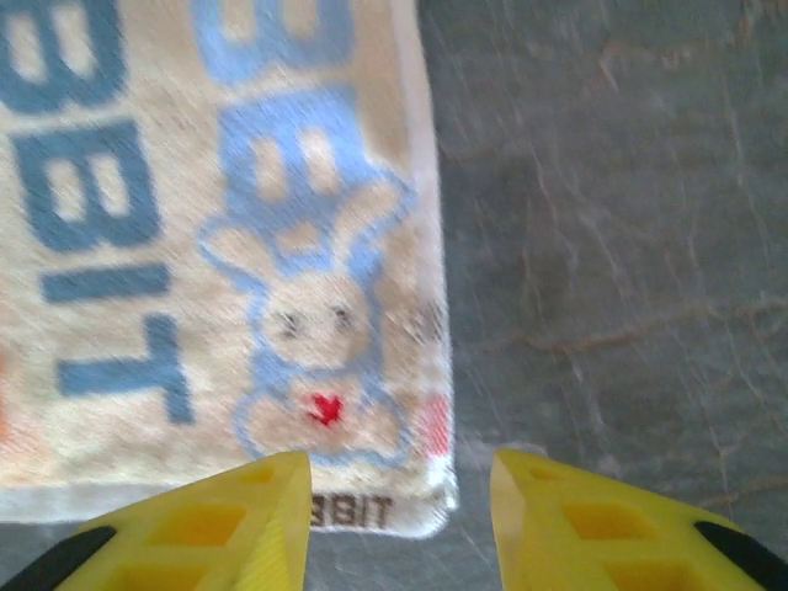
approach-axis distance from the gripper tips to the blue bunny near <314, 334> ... 5cm
